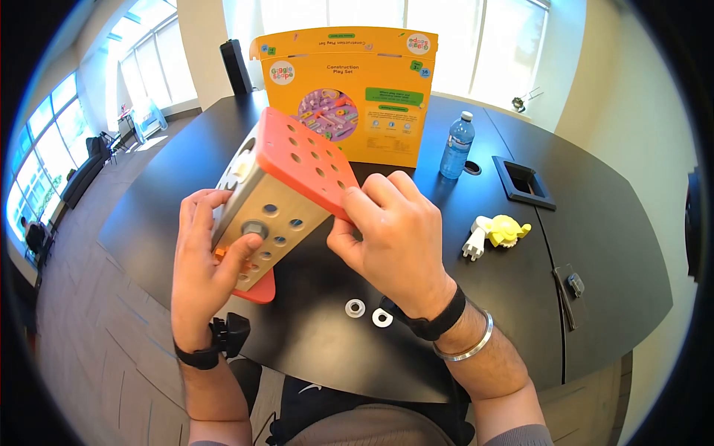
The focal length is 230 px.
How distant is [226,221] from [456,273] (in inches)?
16.05

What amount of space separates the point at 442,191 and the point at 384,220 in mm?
454

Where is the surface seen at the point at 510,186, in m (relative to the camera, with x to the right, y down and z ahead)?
(0.459, -0.112, 0.554)

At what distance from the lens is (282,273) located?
0.43 meters

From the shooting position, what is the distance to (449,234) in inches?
19.07

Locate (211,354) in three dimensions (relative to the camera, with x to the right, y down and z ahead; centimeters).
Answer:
(-17.0, 15.5, 20.1)

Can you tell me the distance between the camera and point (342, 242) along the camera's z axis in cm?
22.9

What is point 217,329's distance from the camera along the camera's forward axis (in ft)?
0.73

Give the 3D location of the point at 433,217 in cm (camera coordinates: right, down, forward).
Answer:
(7.2, -0.7, 20.2)

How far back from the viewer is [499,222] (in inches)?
17.24

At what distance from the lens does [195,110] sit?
1945 millimetres

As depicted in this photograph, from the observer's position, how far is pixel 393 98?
1.475ft

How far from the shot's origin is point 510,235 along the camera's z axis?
16.40 inches

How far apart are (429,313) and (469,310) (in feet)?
0.17

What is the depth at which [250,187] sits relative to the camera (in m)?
0.20

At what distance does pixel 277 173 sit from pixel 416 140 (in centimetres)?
43.0
